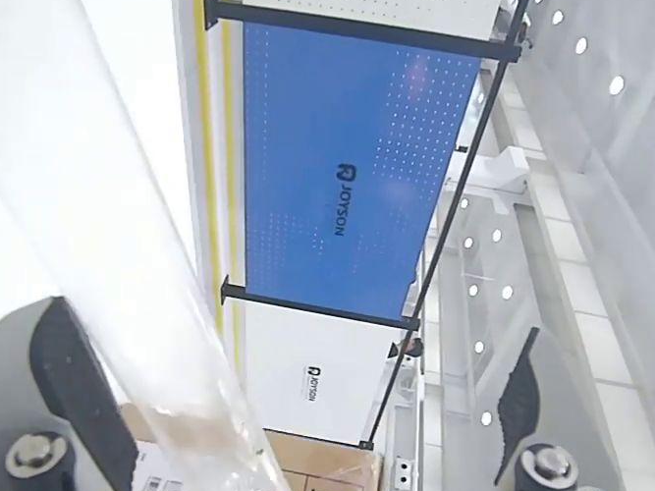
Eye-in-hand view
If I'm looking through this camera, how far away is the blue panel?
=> About 2.00 m from the camera.
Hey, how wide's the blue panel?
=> That'd be about 0.89 m.
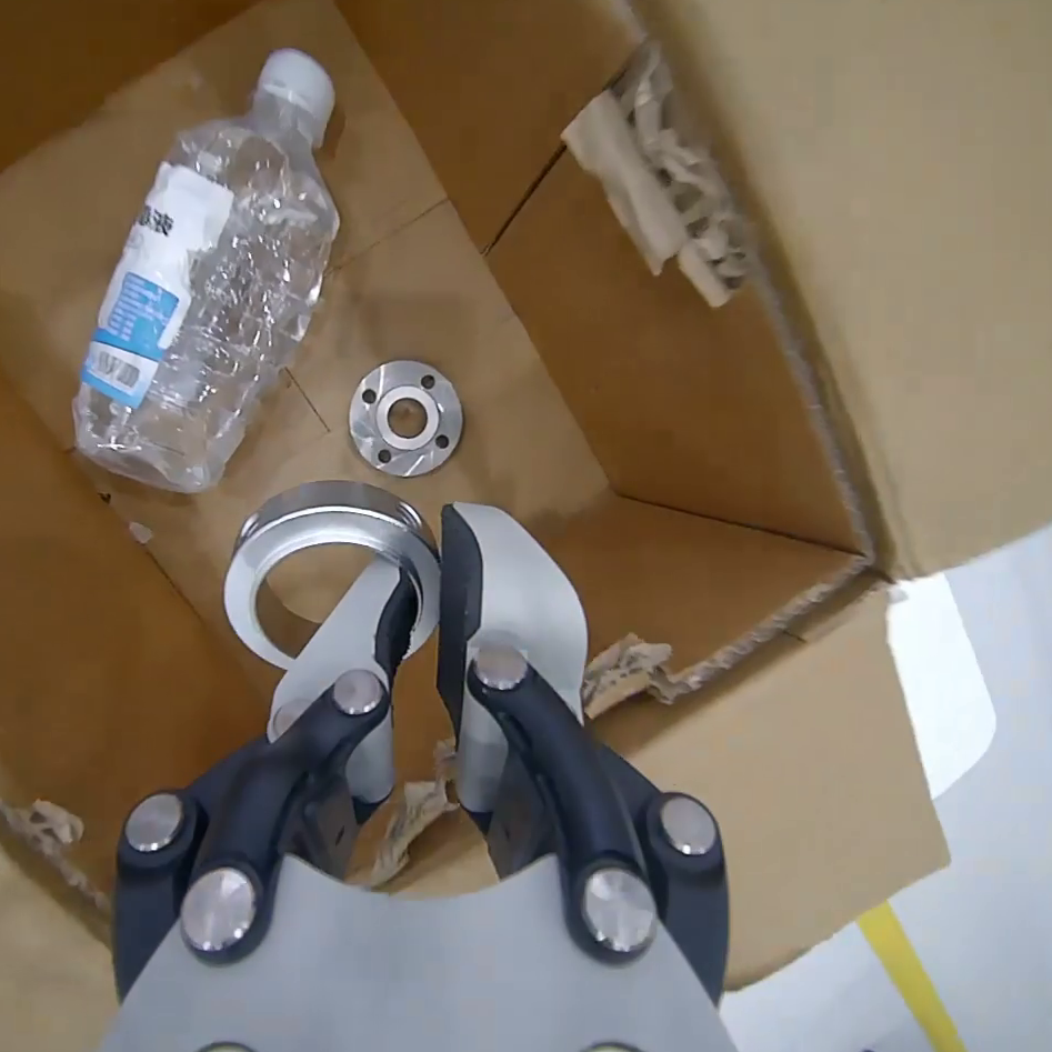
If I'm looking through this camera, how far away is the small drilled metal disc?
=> About 0.27 m from the camera.
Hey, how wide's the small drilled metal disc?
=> That'd be about 0.06 m.
